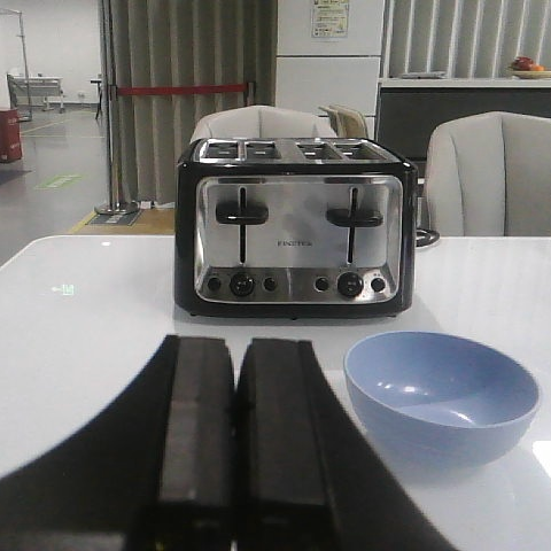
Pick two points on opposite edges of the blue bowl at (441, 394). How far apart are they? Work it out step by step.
Physical span ~ 12.9 cm
Edges: (344, 366), (530, 421)
Apparent span = sqrt((530 - 344)**2 + (421 - 366)**2) = 194 px
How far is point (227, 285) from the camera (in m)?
0.606
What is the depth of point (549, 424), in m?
0.451
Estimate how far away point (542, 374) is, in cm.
52.3
